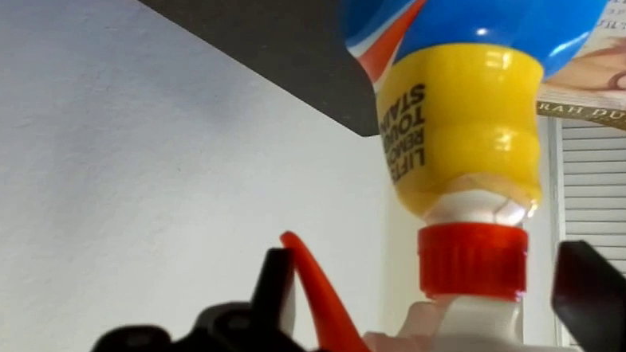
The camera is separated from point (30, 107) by 623 millimeters.
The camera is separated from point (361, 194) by 1132 millimeters.
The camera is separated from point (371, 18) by 205 millimeters.
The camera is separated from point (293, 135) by 970 millimeters.
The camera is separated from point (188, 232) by 778 millimeters.
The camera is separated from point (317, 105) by 588 millimeters.
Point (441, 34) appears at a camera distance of 192 millimeters.
